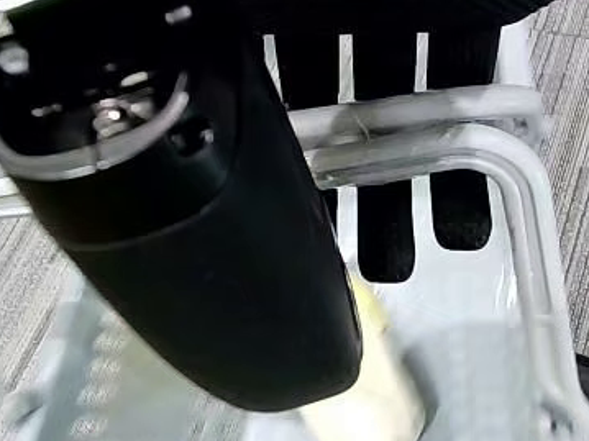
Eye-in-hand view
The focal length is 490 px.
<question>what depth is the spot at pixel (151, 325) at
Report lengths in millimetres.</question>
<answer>73 millimetres</answer>
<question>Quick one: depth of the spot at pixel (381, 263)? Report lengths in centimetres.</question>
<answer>13 centimetres</answer>
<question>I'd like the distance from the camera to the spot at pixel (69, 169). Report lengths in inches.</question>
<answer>2 inches</answer>
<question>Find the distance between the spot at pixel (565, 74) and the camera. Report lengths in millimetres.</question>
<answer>640 millimetres</answer>
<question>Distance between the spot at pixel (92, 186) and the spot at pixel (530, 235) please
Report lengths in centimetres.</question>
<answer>10 centimetres</answer>
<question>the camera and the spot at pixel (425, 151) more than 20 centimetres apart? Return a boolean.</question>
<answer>False</answer>
